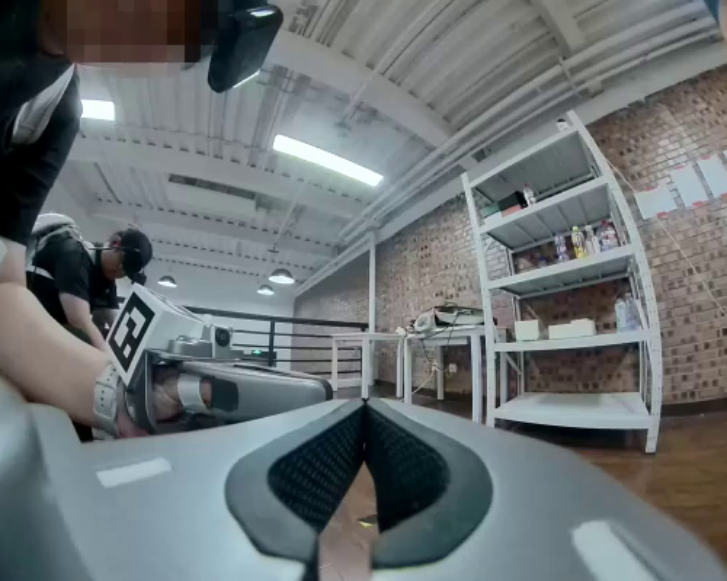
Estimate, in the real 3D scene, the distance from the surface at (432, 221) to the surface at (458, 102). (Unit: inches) Close to 54 in.
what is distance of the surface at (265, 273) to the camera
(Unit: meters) Close to 5.51 m.
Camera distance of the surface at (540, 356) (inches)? The depth is 54 in.
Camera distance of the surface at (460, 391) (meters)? It's roughly 1.88 m from the lens.
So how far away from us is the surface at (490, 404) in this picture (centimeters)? The surface at (490, 404) sits about 111 cm away.
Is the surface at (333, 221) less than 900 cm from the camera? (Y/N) Y.
